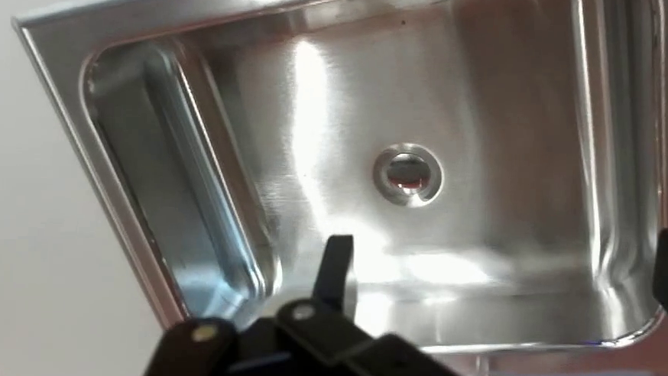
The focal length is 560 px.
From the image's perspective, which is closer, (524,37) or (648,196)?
(648,196)

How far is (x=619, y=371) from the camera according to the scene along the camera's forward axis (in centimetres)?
43.1

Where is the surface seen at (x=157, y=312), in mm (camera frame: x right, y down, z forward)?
(-165, 119, 554)

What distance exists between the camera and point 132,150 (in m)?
0.502

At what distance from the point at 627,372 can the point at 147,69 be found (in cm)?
47.6

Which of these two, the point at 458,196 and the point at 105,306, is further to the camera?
the point at 105,306

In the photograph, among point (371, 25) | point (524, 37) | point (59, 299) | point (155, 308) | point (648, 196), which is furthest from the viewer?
point (59, 299)

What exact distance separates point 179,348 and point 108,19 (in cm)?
37.4

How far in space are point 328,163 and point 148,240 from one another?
175 mm

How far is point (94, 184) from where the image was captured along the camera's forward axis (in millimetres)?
498

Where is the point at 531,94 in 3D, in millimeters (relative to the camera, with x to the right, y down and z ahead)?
(164, -78, 449)

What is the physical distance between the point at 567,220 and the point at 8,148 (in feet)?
1.626

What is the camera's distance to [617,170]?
1.418ft

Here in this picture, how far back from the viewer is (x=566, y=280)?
496mm

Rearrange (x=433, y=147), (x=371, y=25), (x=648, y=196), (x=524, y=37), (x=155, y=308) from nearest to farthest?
(x=648, y=196)
(x=524, y=37)
(x=371, y=25)
(x=433, y=147)
(x=155, y=308)

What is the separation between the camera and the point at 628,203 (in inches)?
17.00

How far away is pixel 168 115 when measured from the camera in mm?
533

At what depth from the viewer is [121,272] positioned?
551 mm

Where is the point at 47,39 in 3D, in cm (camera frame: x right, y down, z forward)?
(-21.2, -11.1, 44.6)

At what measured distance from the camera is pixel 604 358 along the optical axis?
1.420ft

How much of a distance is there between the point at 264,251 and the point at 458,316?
8.53 inches

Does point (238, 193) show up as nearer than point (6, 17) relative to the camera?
No

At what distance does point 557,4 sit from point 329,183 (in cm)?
26.7
